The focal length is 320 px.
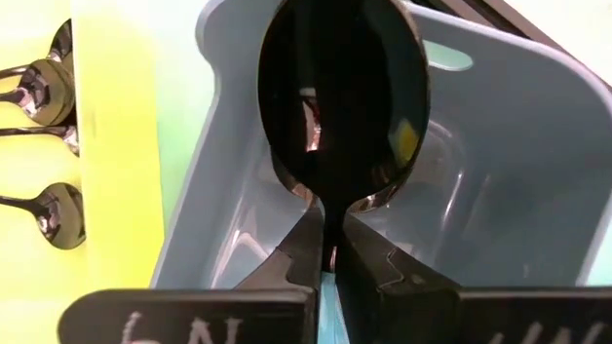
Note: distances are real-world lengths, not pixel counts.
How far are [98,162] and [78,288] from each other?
11.4cm

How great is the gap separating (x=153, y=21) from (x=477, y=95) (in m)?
0.180

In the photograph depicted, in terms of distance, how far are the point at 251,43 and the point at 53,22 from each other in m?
0.155

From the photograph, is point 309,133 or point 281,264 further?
point 309,133

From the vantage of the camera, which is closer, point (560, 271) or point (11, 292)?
point (560, 271)

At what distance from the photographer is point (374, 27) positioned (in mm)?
82

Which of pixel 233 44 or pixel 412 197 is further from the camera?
pixel 412 197

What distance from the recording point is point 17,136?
0.195m

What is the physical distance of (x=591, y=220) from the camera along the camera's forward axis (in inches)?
3.79

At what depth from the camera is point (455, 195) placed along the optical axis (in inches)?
6.57

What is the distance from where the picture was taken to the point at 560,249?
0.103 m

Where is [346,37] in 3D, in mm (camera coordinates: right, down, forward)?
(11, -36, 83)

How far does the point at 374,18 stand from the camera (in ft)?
0.266

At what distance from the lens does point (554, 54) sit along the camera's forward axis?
9.3 cm

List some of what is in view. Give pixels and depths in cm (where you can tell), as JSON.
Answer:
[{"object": "spoon", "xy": [344, 104], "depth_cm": 8.8}, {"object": "light blue handle", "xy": [326, 288]}]

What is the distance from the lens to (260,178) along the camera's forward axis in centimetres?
17.7

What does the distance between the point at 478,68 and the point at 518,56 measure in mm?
15

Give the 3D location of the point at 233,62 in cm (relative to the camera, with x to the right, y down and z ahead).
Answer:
(-2.8, -4.3, 12.3)
